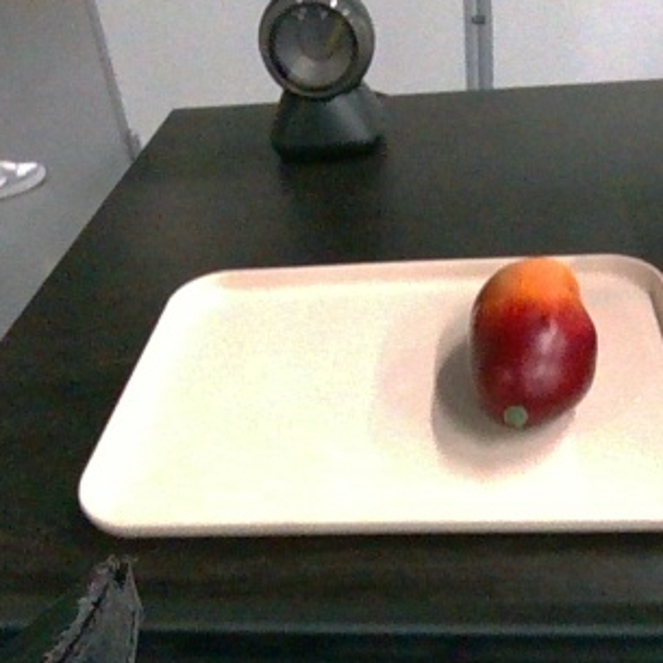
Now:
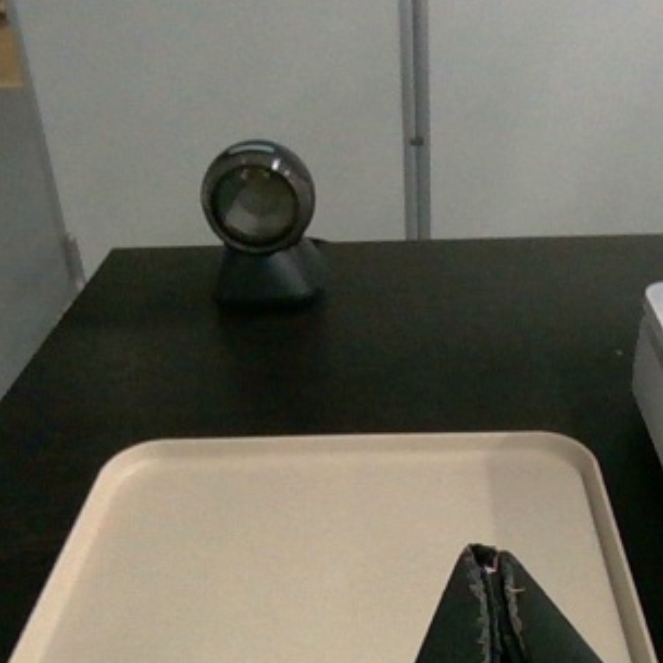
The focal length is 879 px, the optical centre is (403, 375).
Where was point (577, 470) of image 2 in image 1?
[645, 289]
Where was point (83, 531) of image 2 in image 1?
[155, 351]
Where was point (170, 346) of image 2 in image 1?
[234, 193]
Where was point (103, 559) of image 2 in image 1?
[175, 377]
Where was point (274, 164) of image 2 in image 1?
[333, 2]
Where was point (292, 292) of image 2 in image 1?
[353, 137]
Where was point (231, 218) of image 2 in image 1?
[289, 63]
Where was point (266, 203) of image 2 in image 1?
[324, 45]
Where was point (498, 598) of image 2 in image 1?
on the gripper
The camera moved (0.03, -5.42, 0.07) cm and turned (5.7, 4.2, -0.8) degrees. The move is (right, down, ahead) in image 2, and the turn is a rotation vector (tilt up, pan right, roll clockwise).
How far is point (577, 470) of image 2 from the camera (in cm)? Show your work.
Match in image 1: (645, 289)
Lens distortion: small
Corrected for the turn = (645, 289) rotated by (-5.7, -4.2, 0.8) degrees = (577, 380)
Parallax in y = 380 - 470 = -90 px
Pixels from centre = 380 - 375 = 5 px
Depth = (focal length · move down - pixels from centre · move ahead) / parallax = (879 · (-5.42) - 5 · 0.07) / (-90) = (-4764.18 - 0.35) / (-90) = -4764.53 / (-90) = 52.9 cm
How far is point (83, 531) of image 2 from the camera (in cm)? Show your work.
Match in image 1: (155, 351)
Lens distortion: small
Corrected for the turn = (155, 351) rotated by (-5.7, -4.2, 0.8) degrees = (83, 435)
Parallax in y = 435 - 531 = -96 px
Pixels from centre = 435 - 375 = 60 px
Depth = (focal length · move down - pixels from centre · move ahead) / parallax = (879 · (-5.42) - 60 · 0.07) / (-96) = (-4764.18 - 4.2) / (-96) = -4768.38 / (-96) = 49.7 cm
